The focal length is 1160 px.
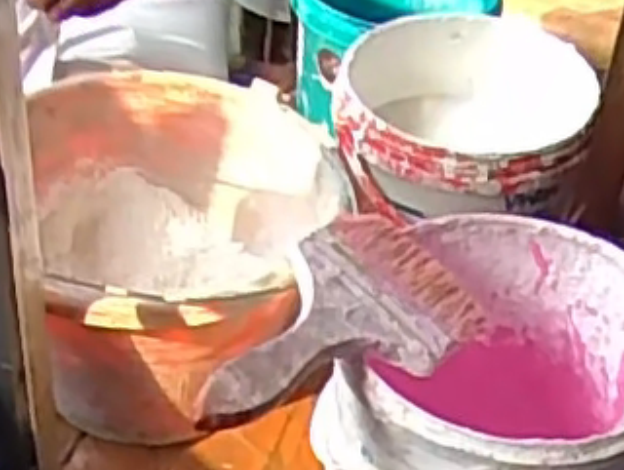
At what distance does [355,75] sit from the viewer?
31.64 inches

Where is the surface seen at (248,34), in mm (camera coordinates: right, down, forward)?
(-65, -206, 1221)

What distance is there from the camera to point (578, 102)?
0.849 m

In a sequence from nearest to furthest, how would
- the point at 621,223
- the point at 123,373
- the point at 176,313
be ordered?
the point at 176,313 < the point at 123,373 < the point at 621,223

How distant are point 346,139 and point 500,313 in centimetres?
14.9

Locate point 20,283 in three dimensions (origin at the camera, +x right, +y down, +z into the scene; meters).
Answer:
(-0.145, 0.024, 0.581)

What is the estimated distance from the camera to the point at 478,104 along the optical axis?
34.47 inches

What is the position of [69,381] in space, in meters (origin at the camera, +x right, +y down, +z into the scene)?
(-0.150, 0.090, 0.715)

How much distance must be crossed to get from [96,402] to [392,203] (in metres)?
0.225

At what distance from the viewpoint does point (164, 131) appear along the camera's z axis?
2.673ft

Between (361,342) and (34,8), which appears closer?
(361,342)

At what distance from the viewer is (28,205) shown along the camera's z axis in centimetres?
56.1

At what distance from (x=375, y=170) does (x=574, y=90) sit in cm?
19.7

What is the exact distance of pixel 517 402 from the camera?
684 mm

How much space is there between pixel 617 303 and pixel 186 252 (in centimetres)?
31.2

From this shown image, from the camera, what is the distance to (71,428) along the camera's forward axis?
0.757m

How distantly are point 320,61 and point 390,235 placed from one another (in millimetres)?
339

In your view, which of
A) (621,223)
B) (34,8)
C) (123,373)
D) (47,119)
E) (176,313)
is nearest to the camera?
(176,313)

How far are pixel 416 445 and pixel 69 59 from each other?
502mm

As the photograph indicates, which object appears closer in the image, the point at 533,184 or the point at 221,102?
the point at 533,184

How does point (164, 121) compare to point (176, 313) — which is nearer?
point (176, 313)

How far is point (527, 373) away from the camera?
69.3 centimetres

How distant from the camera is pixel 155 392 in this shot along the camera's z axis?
0.706 metres
